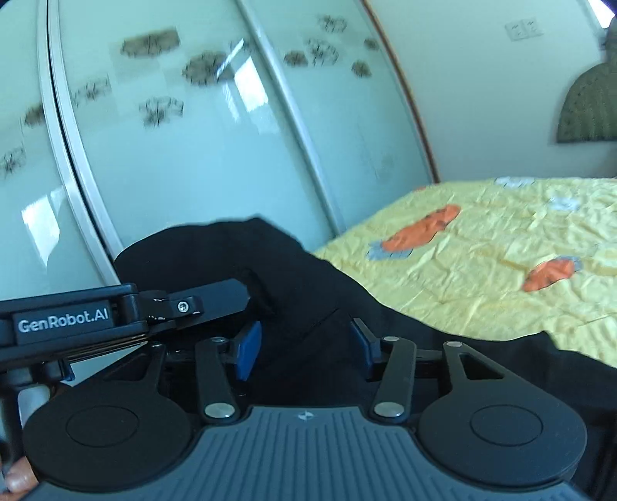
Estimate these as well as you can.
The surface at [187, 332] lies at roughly 11.3 cm from the camera.
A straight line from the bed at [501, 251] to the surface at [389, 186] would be 96.1 cm long.
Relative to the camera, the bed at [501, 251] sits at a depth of 32.7 cm.
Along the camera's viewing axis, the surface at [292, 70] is 90.9 cm out.
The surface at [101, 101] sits 59.4 cm from the camera.
